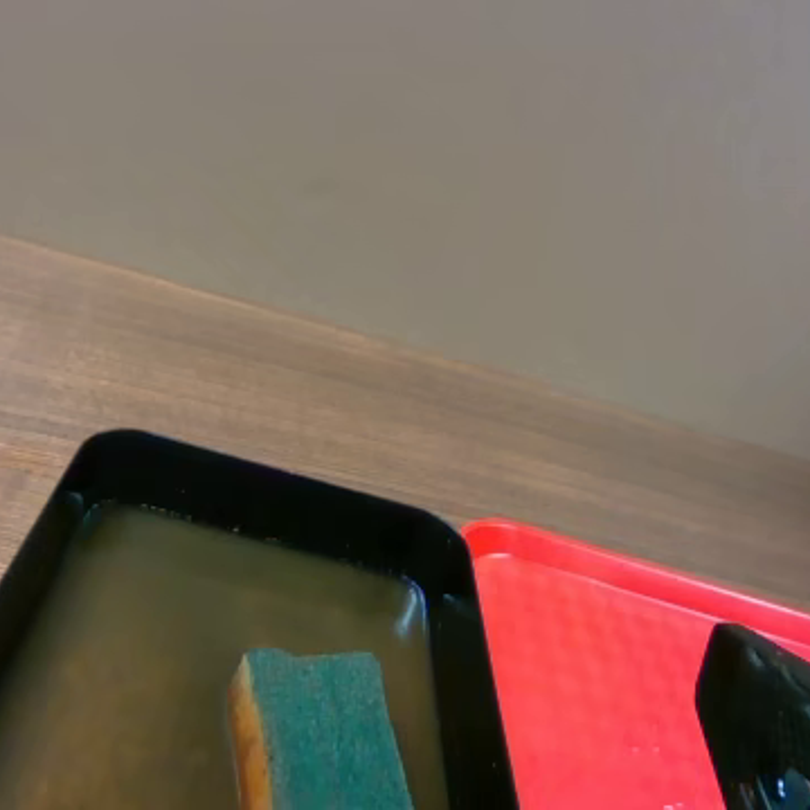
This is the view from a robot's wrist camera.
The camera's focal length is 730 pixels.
> Need to know: does aligning with the tray at column 196, row 559 require a leftward move of the jaws?
Yes.
> Approach-axis distance from fingertips to the green sponge, please. (in mm)
96 mm.
> Move the end effector until it points at the green sponge — how far in each direction, sideways and vertical in mm?
Left 6 mm; down 138 mm.
> 130 mm forward along the gripper axis — would that still leave it short of the tray at column 196, row 559?
Yes.
